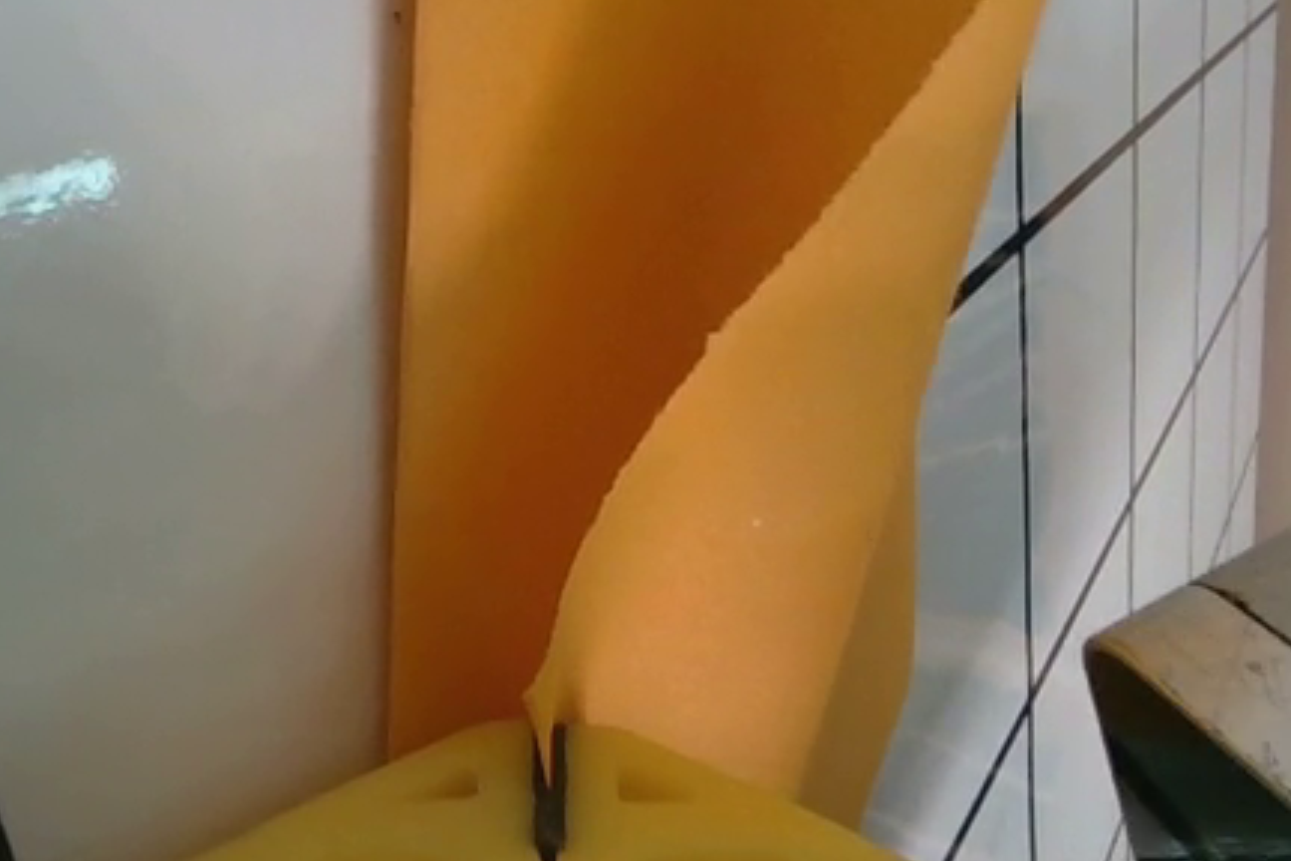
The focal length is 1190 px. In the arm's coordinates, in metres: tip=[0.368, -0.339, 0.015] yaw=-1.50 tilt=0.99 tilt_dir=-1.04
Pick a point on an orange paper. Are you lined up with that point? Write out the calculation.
Orange paper: pixel (688, 228)
Spot straight below the gripper: (470, 759)
Error right in the picture ≈ 0.033 m
Error up in the picture ≈ 0.044 m
Picture right, in the arm's axes = (cos(yaw), sin(yaw)) = (cos(-1.50), sin(-1.50)) = (0.071, -0.997)
Picture up, in the arm's axes = (-sin(yaw), cos(yaw)) = (0.997, 0.071)
Move = error right * picture right + error up * picture up = 0.033 * (0.071, -0.997) + 0.044 * (0.997, 0.071) = (0.046, -0.030) m
Goal = tip + move = (0.368, -0.339) + (0.046, -0.030) = (0.414, -0.369) m
Length of the move = sqrt(0.046^2 + (-0.030)^2) = 0.055 m
Lined up (within 0.02 m)? 0.055 >= 0.02, so no
